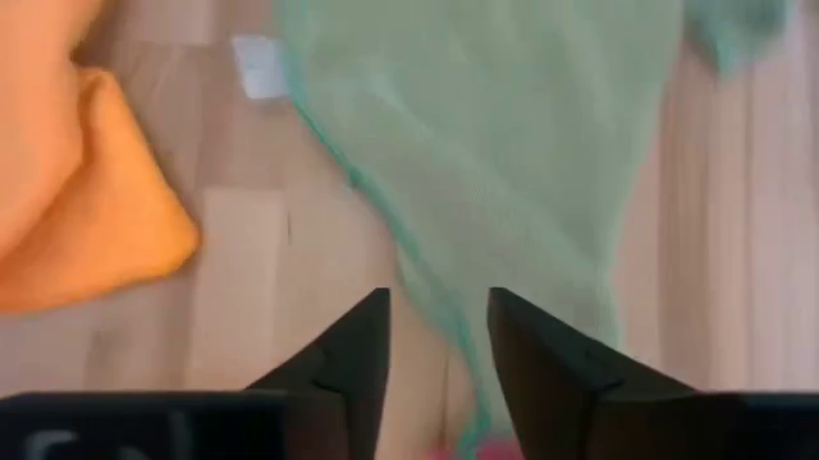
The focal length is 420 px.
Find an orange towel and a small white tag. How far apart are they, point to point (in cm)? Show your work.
Orange towel: pixel (97, 230), depth ≈ 20.5 cm
Small white tag: pixel (257, 50), depth ≈ 22.8 cm
Difference in the image plane ≈ 12.2 cm
Depth difference = 22.8 - 20.5 = 2.3 cm
Total distance = sqrt(difference in the image plane^2 + depth difference^2) = sqrt(12.2^2 + 2.3^2) = 12.4 cm
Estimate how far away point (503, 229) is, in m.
0.22
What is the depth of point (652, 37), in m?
0.23
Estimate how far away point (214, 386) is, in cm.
21.0
